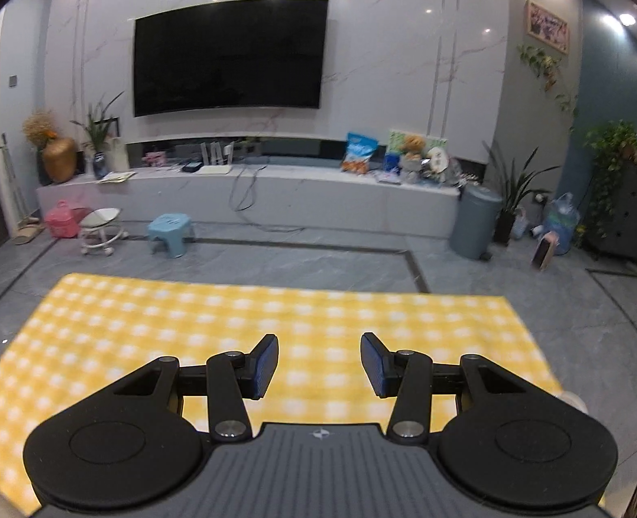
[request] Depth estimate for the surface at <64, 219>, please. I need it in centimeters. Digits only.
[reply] 136.2
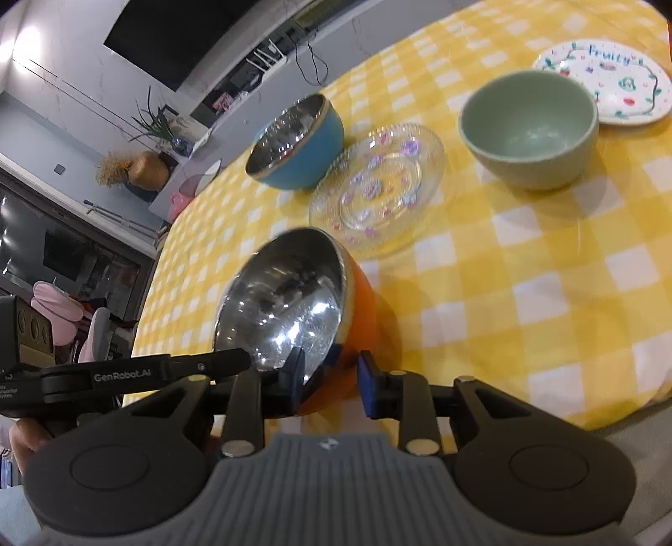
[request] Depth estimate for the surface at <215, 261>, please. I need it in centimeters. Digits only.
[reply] 46.3
